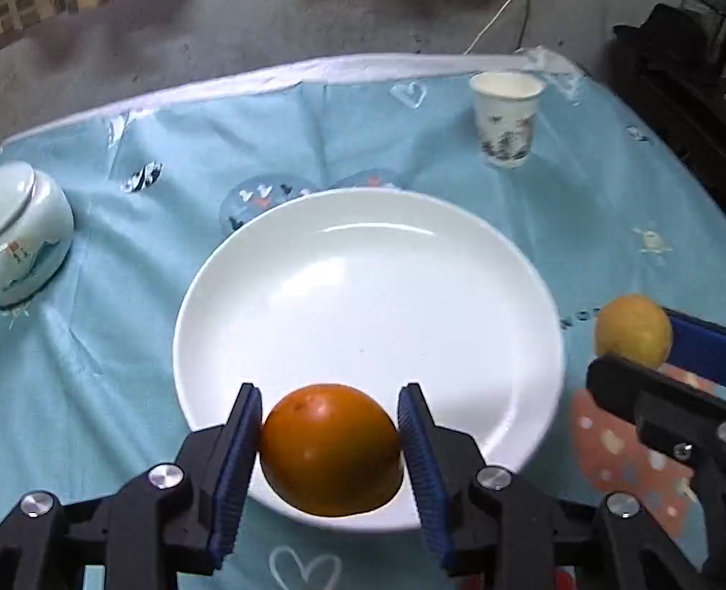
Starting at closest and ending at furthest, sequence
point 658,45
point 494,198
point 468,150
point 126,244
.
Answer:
point 126,244, point 494,198, point 468,150, point 658,45

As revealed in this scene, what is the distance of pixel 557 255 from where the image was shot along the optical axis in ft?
1.16

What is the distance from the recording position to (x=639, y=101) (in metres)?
0.97

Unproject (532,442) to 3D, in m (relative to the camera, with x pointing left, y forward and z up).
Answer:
(-0.099, 0.233, -0.085)

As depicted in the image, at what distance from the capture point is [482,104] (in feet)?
1.25

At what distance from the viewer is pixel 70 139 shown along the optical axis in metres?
0.45

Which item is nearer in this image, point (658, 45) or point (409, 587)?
point (409, 587)

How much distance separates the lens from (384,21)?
912 mm

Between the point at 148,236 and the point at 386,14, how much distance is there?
857 mm

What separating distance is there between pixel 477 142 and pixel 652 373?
1.260 feet

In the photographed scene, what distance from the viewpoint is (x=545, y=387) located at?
0.855 ft

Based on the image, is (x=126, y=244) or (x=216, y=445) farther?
(x=126, y=244)

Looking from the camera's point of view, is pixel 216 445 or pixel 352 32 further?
pixel 352 32

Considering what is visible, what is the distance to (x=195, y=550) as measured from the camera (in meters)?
0.06

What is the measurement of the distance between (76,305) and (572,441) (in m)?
0.39

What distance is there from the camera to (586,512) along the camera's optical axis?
73 mm

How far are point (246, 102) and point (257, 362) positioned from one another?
33.3 cm

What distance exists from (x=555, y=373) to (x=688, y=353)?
0.487ft

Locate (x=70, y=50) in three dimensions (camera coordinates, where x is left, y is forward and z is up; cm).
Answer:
(65.7, 73.0, 56.0)

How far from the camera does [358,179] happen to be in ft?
1.31

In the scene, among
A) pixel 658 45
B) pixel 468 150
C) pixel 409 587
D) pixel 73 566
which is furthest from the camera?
pixel 658 45

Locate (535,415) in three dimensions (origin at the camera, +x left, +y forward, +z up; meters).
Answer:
(-0.106, 0.250, -0.074)

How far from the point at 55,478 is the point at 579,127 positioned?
0.62 metres
